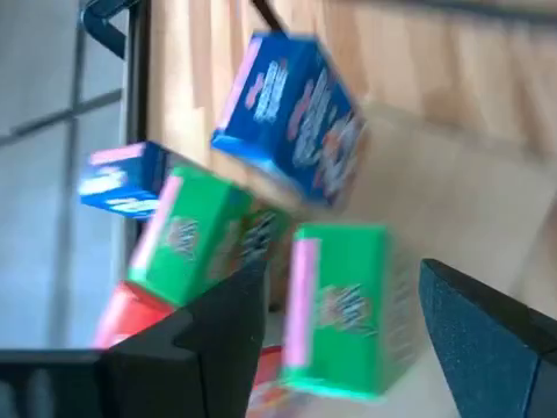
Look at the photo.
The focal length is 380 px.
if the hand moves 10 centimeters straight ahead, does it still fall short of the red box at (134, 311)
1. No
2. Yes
1.
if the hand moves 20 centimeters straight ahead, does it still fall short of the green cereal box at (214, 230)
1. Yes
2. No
2.
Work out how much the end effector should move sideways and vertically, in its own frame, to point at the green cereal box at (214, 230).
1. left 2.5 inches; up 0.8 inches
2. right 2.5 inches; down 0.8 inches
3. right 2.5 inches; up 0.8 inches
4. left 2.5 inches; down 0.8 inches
4.
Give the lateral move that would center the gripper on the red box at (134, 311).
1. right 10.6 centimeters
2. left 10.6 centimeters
2.
